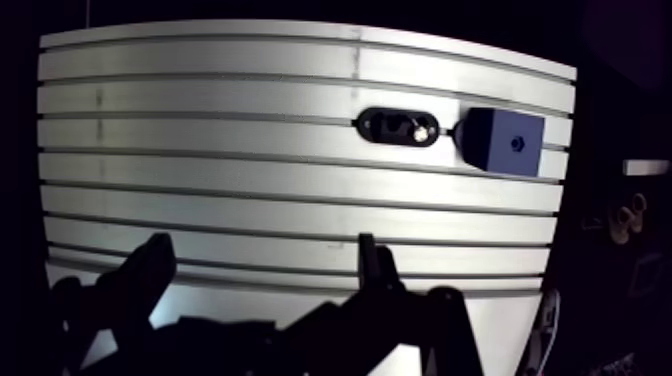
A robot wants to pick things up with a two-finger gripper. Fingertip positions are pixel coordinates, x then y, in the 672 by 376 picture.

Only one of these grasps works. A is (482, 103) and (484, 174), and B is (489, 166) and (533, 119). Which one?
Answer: A

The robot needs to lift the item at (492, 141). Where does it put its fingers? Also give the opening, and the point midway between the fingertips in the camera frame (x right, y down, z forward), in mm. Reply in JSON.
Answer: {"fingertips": [[492, 175], [502, 104]], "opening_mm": 90, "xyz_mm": [205, -72, 439]}

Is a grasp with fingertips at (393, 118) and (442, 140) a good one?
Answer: No

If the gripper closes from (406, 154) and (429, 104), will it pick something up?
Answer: Yes

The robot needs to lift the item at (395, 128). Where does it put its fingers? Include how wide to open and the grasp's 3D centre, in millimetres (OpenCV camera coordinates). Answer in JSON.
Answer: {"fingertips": [[383, 102], [385, 148]], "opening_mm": 58, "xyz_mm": [65, -90, 466]}

